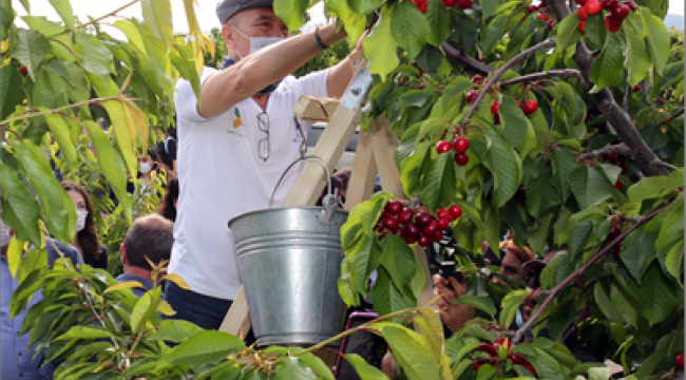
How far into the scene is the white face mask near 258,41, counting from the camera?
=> Around 9.3 ft
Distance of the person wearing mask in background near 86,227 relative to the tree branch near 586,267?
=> Around 8.3 ft
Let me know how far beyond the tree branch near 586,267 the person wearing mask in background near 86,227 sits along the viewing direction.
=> Around 6.8 ft
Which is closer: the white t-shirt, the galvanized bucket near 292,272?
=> The galvanized bucket
